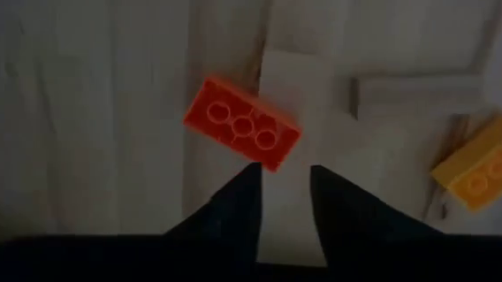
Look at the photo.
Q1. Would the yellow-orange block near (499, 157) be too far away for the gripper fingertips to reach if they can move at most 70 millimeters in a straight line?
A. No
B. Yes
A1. B.

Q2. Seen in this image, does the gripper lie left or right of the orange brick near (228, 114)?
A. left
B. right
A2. B.

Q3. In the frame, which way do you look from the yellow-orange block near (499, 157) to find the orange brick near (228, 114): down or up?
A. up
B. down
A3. A.

